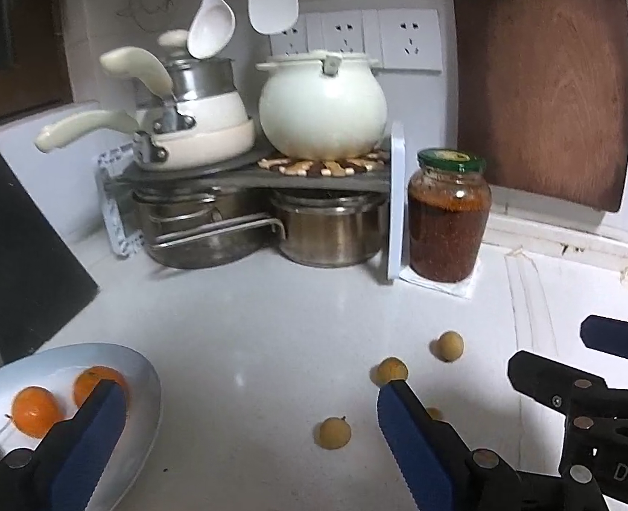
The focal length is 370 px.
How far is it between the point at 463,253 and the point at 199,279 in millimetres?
328

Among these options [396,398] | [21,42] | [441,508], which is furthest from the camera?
[21,42]

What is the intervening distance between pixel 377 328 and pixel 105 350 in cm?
26.8

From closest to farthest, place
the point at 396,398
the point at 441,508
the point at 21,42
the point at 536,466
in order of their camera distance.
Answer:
1. the point at 441,508
2. the point at 396,398
3. the point at 536,466
4. the point at 21,42

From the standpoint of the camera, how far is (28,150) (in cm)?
38.0

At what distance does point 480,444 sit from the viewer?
0.236 metres

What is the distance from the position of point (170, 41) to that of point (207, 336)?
1.250ft

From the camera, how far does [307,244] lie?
46.3cm

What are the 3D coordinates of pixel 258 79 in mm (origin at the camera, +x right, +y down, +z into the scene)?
(-79, -283, 544)

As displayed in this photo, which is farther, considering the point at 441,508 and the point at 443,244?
the point at 443,244

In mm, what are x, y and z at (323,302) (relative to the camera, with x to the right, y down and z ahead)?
(11, 52, 412)

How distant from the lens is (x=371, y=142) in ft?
1.422

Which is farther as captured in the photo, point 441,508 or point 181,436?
point 181,436

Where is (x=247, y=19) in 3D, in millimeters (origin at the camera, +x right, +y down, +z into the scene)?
(-87, -375, 493)

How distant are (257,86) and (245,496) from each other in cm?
55.4

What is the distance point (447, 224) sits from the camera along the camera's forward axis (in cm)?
39.6

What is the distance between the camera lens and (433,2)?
40.9 centimetres

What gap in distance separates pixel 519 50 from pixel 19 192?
61.8 centimetres

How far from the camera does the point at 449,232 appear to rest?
39.9cm

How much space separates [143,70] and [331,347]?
32.3 centimetres

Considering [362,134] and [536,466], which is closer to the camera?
[536,466]

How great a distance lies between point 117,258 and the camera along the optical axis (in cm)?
52.5

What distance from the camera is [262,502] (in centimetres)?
20.1
